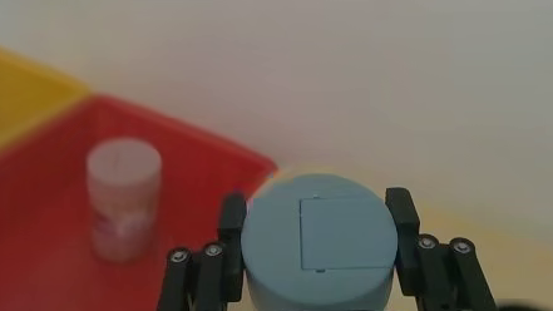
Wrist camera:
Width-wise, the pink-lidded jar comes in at 0.04 m.
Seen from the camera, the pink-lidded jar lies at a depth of 0.34 m.
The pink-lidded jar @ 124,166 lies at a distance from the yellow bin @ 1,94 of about 0.21 m.
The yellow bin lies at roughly 0.47 m from the camera.
